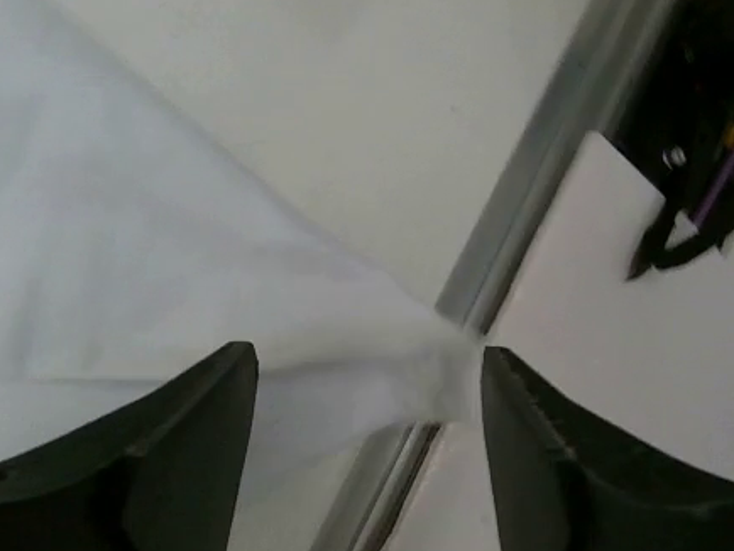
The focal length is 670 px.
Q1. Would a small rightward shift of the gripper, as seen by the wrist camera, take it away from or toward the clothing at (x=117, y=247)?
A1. away from

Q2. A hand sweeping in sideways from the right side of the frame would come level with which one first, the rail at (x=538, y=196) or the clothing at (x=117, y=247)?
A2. the rail

